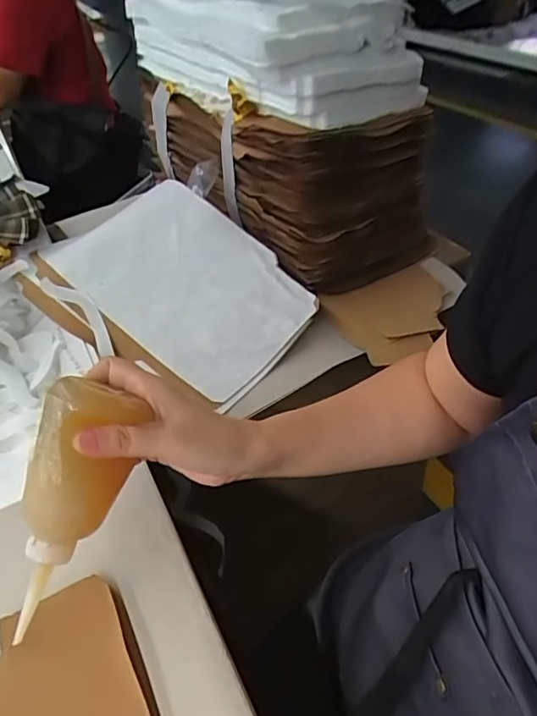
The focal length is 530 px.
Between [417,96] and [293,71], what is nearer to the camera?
[293,71]

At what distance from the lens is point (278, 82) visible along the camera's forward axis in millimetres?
519

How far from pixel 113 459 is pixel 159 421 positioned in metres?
0.039

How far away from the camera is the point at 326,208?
1.906ft

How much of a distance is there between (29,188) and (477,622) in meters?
0.886

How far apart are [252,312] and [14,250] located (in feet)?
1.226

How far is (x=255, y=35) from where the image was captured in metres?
0.504

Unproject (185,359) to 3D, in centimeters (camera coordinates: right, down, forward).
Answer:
(-8.9, 0.1, 56.8)

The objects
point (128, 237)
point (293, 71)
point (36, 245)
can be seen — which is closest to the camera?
point (293, 71)

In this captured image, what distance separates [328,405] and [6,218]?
21.89 inches

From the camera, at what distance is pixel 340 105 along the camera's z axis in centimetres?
54.9

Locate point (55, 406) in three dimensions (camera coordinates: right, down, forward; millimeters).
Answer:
(-132, 30, 332)

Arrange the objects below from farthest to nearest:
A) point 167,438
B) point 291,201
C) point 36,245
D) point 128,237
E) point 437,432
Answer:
point 36,245, point 128,237, point 291,201, point 437,432, point 167,438

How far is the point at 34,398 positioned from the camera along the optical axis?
20.38 inches

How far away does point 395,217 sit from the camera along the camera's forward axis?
651mm

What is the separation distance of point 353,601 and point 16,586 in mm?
281

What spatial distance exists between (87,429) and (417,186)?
50.2 centimetres

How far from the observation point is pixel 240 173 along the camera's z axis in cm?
62.5

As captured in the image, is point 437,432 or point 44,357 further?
point 44,357

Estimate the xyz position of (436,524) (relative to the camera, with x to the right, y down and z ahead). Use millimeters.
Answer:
(149, 147, 472)

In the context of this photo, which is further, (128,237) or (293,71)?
(128,237)

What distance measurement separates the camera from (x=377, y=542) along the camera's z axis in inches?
22.16

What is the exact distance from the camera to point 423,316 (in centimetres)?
61.8
